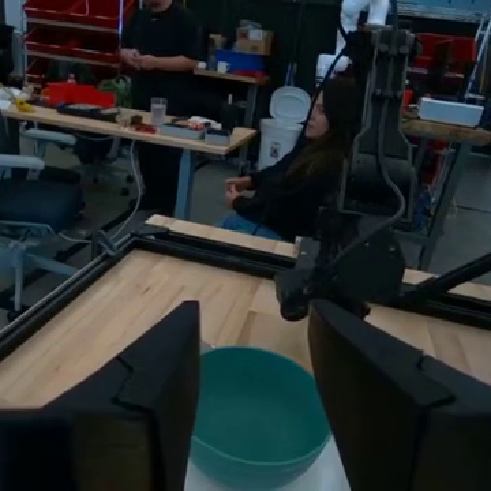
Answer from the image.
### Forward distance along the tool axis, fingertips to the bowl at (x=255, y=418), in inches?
Still 10.8 inches.

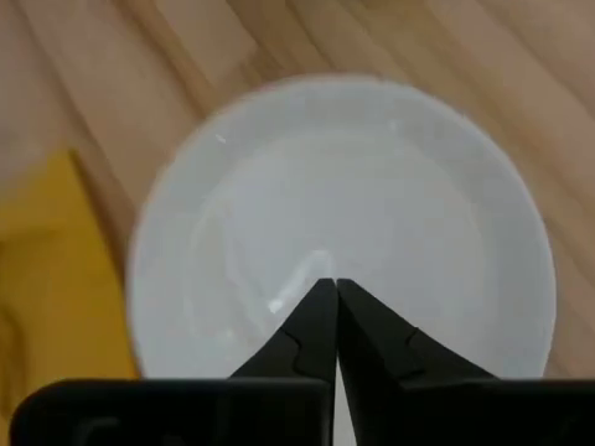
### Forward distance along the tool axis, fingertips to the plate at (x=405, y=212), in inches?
Still 4.9 inches.

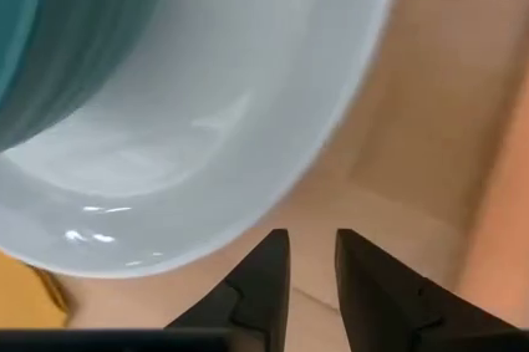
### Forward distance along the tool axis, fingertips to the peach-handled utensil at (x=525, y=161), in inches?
Still 0.6 inches.

